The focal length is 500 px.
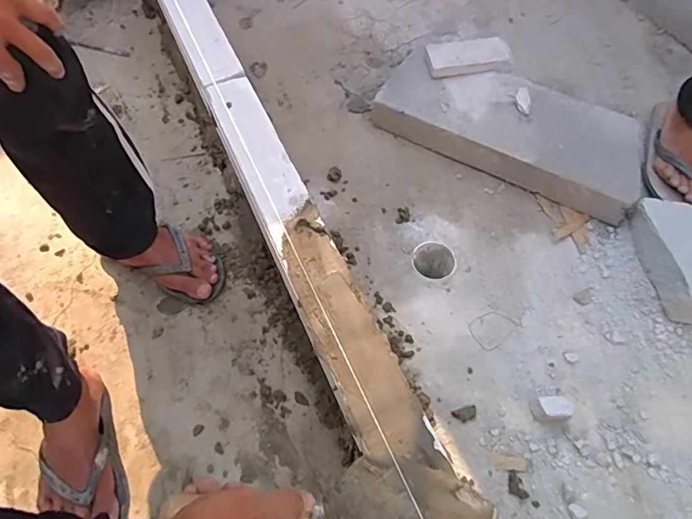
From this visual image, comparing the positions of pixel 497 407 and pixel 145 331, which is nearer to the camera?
pixel 497 407

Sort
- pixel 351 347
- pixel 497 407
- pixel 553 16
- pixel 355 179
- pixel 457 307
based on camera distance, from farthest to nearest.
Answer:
pixel 553 16 > pixel 355 179 > pixel 457 307 > pixel 497 407 > pixel 351 347

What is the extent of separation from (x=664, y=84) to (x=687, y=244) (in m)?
0.51

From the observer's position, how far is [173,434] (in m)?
0.77

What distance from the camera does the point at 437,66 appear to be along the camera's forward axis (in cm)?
102.5

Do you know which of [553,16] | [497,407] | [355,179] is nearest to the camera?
[497,407]

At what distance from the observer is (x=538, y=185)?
0.94 meters

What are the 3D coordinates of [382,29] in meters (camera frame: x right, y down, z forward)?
(0.087, -0.547, 1.190)

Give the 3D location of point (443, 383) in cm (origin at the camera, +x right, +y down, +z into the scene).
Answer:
(15.3, 19.6, 78.9)

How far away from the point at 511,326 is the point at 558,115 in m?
0.43

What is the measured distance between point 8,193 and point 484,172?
953 mm

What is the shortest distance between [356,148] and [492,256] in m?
0.36

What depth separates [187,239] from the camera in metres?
0.90

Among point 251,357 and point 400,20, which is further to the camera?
point 400,20

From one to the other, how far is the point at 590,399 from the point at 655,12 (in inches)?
37.52

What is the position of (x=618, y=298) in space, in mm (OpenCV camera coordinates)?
(462, 66, 848)

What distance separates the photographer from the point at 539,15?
1188 mm

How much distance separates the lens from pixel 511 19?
1196 mm

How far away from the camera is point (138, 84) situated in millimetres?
1155

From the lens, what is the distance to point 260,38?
47.66 inches

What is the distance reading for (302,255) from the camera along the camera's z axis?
66.5 centimetres

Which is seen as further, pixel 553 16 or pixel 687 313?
pixel 553 16

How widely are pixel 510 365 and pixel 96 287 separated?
0.73m
